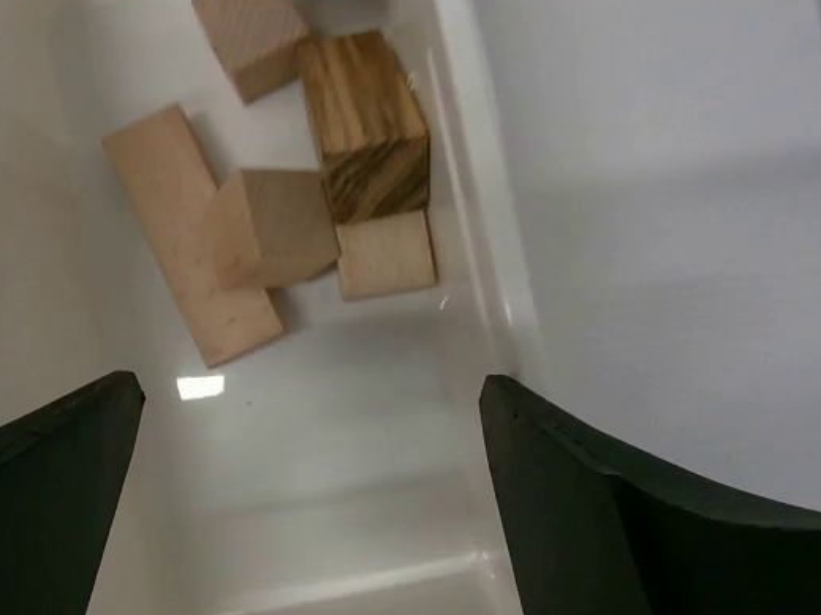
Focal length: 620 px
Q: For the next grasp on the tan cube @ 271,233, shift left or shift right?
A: left
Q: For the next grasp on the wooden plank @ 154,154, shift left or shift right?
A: left
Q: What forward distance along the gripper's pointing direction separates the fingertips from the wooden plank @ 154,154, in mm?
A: 97
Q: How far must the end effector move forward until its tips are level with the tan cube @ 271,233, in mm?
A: 58
